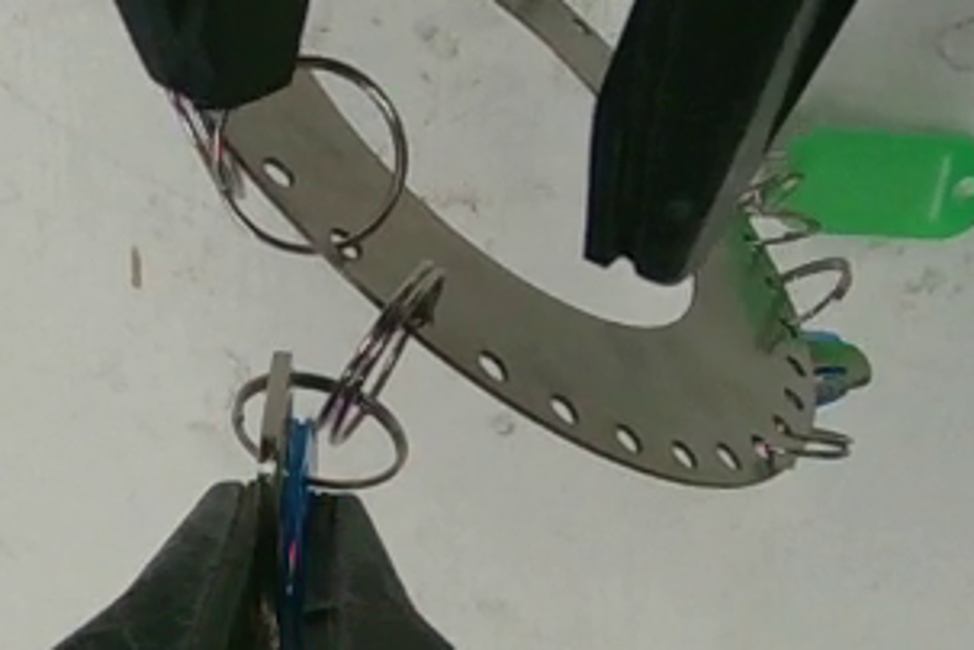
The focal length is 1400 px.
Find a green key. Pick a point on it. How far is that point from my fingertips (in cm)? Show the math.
Where the fingertips would meet: at (291, 517), depth: about 14.9 cm
Green key: at (882, 181), depth: about 29.2 cm
Ahead = object depth - fingertip depth = 29.2 - 14.9 = 14.3 cm
Right of the fingertips: about 11.9 cm
Down from the fingertips: about -5.4 cm
Total distance = sqrt(ahead^2 + right^2 + down^2) = sqrt(14.3^2 + 11.9^2 + (-5.4)^2) = 19.4 cm
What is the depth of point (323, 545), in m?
0.122
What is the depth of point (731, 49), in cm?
8.9
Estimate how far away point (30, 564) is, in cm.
45.5
